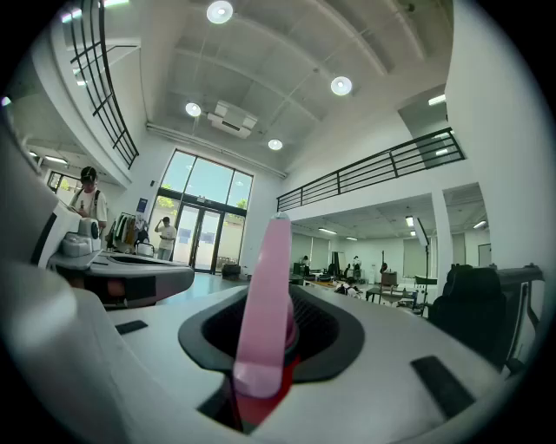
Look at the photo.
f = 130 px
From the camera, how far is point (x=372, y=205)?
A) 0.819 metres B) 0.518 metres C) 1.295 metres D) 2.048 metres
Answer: D
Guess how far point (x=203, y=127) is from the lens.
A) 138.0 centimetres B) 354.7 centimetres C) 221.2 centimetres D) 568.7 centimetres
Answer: B
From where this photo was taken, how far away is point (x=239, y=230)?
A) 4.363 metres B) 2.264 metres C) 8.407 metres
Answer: A
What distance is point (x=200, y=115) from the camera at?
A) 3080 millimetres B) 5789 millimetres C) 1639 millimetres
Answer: A
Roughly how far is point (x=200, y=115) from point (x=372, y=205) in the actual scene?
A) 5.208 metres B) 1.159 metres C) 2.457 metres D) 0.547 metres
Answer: A
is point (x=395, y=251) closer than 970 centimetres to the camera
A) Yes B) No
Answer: A
